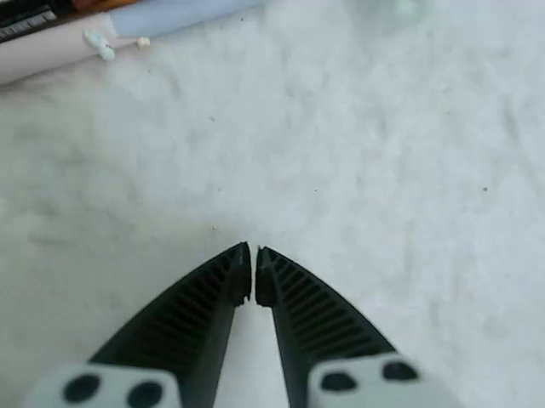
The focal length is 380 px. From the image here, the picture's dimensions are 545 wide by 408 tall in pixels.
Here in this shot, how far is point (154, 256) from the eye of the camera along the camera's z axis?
0.136m

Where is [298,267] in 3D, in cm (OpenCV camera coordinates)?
(0.6, 2.0, 11.9)

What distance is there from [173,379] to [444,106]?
0.133 m

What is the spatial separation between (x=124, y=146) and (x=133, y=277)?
0.047m

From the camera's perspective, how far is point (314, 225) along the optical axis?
0.140 metres

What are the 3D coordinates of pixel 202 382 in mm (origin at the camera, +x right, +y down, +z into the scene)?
(-17, 39, 84)

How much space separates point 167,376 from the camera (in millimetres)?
76

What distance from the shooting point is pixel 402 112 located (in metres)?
0.147

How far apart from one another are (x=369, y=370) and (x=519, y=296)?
93mm

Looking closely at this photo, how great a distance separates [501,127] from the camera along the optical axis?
0.149 meters

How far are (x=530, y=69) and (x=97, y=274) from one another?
0.596 ft

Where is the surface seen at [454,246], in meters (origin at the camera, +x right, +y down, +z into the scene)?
(0.064, 0.015, 0.142)

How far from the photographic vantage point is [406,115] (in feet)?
0.483

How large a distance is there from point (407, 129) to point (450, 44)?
39mm

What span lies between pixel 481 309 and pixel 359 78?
0.318ft

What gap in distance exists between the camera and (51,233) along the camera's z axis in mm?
136

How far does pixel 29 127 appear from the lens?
0.139 m

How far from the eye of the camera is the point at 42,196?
13.7 cm
